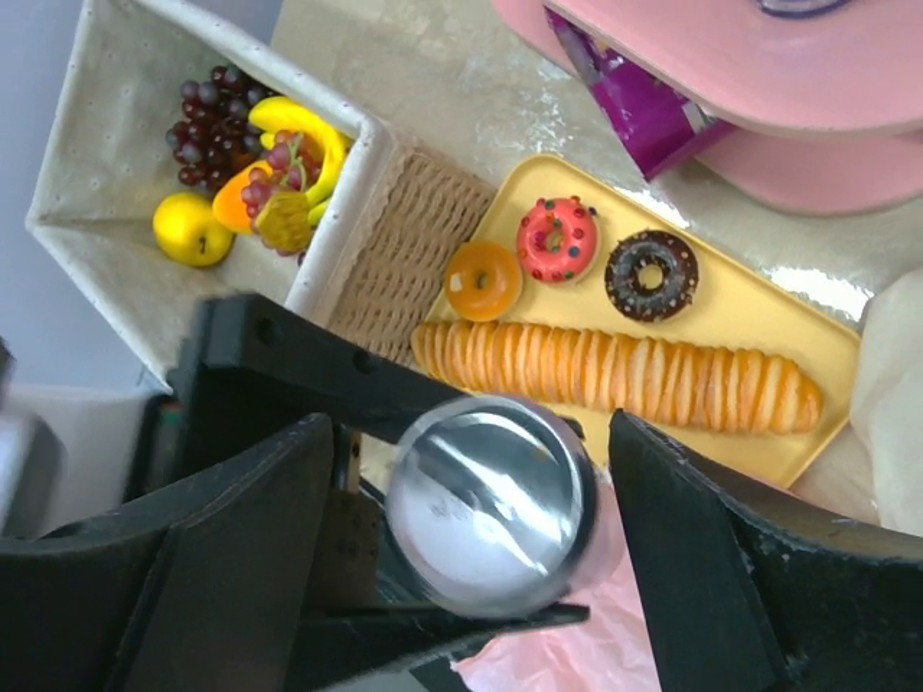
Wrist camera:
(1) To set a cup down right next to the purple snack packet at (661, 129), which side of the image should it go on, right or left?
Solution: right
(2) To get rid of the purple snack packet at (661, 129) with a single half-width crop, which side should I cut away, right or left?
Solution: right
(3) Someone directly behind the camera, looking where it looks, wants to face the yellow tray at (742, 310). Should they turn right or left?
Solution: right
